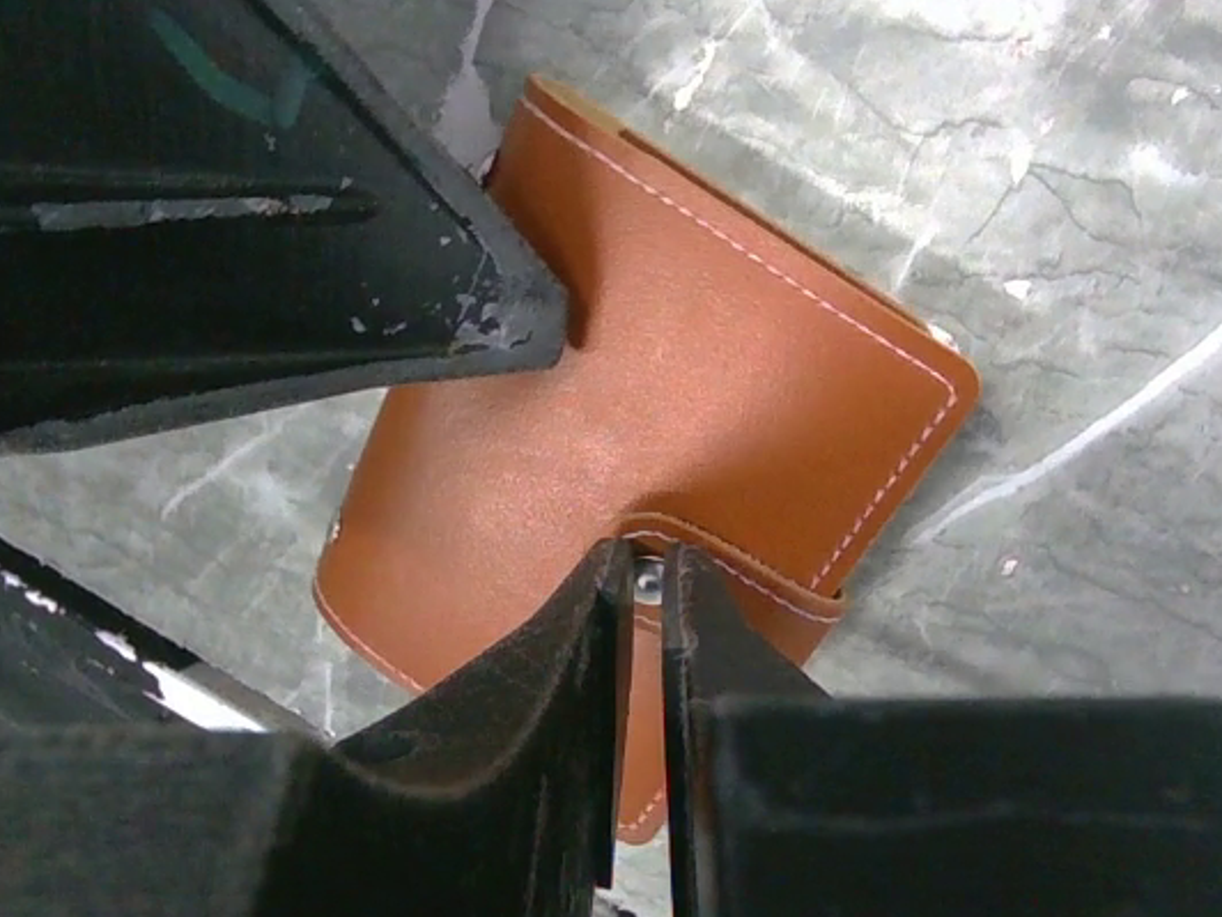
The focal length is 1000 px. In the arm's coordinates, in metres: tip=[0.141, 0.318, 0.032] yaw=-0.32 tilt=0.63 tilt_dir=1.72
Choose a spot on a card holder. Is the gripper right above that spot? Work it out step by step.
Card holder: at (747, 407)
Where the gripper would land: (700, 511)
Gap right in the picture: about 0.012 m
Gap up in the picture: about 0.024 m
Picture right, in the arm's axes = (cos(yaw), sin(yaw)) = (cos(-0.32), sin(-0.32)) = (0.949, -0.315)
Picture up, in the arm's axes = (-sin(yaw), cos(yaw)) = (0.315, 0.949)
Move = gap right * picture right + gap up * picture up = 0.012 * (0.949, -0.315) + 0.024 * (0.315, 0.949) = (0.019, 0.019) m
New position = tip + move = (0.141, 0.318) + (0.019, 0.019) = (0.160, 0.337) m
Distance to move = sqrt(0.019^2 + 0.019^2) = 0.027 m
Lined up (within 0.02 m)? 0.027 >= 0.02, so no
